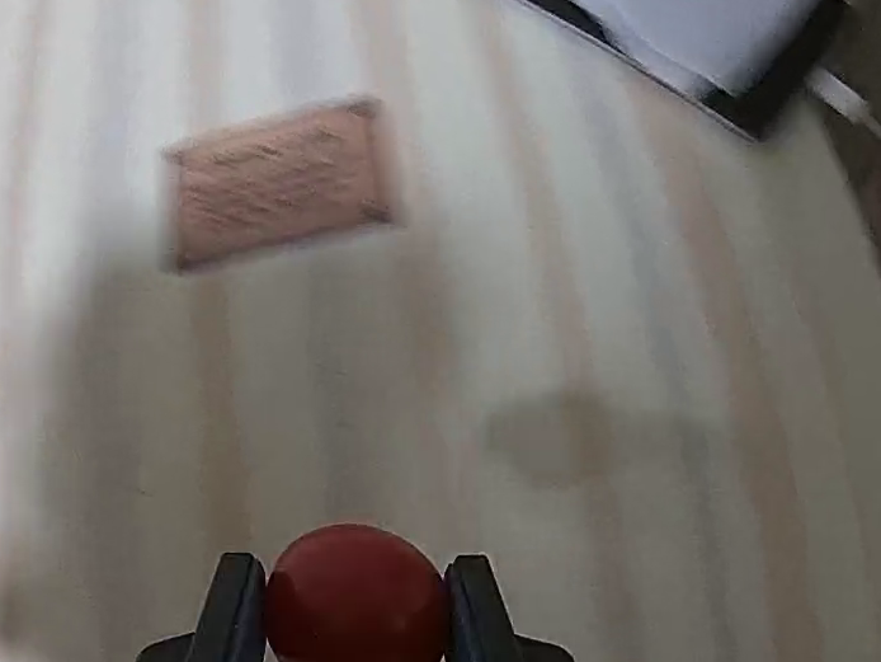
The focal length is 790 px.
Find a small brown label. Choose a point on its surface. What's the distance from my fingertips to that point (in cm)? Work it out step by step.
Where the fingertips would meet: at (358, 593), depth ≈ 12.9 cm
Small brown label: at (296, 177), depth ≈ 23.9 cm
Ahead = object depth − fingertip depth = 23.9 − 12.9 = 11.0 cm
Right of the fingertips ≈ -1.9 cm
Down from the fingertips ≈ -9.9 cm
Total distance = √(ahead² + right² + down²) = √(11.0² + (-1.9)² + (-9.9)²) = 14.9 cm
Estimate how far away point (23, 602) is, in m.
0.22
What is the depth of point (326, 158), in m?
0.24
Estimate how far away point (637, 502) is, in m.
0.19
